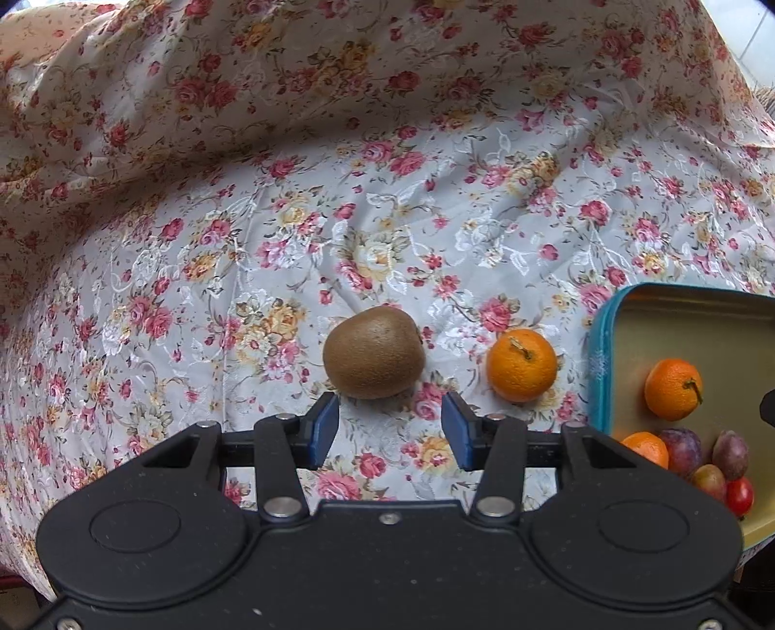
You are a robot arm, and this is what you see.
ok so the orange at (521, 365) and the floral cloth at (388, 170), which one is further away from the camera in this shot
The floral cloth.
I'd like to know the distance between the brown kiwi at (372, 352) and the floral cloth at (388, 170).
Approx. 15.7 centimetres.
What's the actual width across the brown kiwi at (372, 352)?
Approx. 5.5 centimetres.
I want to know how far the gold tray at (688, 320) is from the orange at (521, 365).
Approx. 16.5 centimetres.
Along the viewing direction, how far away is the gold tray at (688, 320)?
Approx. 21.3 centimetres.
